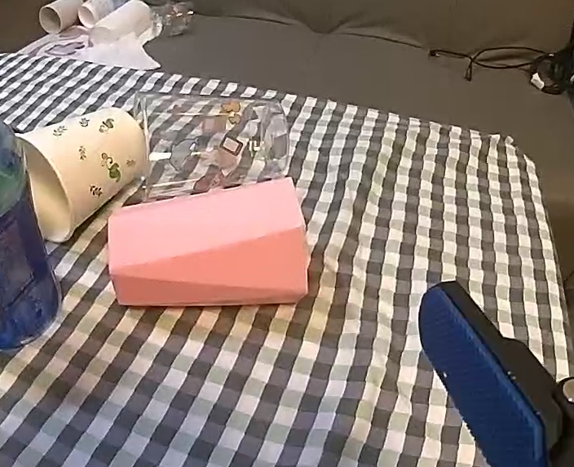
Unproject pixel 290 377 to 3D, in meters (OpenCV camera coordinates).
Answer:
(0.003, 0.073, 0.247)

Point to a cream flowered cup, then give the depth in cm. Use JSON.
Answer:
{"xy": [86, 170], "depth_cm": 27.5}

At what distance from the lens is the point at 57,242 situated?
292 mm

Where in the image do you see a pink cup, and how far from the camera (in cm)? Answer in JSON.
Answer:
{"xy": [209, 243], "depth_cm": 23.9}

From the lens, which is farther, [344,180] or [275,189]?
[344,180]

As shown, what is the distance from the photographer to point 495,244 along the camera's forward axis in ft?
1.07

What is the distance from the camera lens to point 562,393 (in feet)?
0.25

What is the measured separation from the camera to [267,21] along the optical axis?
108.6cm

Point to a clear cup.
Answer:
[213, 145]

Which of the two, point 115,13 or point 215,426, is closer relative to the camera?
point 215,426

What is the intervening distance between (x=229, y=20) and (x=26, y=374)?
1018 millimetres

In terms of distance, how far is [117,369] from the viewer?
23.9cm

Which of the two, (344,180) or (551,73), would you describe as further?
(551,73)

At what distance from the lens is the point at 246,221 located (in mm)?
245

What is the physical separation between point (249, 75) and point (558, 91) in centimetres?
66.8

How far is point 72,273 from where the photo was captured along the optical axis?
0.28 m

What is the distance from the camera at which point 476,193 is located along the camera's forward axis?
36.4cm

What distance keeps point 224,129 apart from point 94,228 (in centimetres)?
12.0

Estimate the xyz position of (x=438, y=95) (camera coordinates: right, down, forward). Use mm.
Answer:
(288, -244, 888)
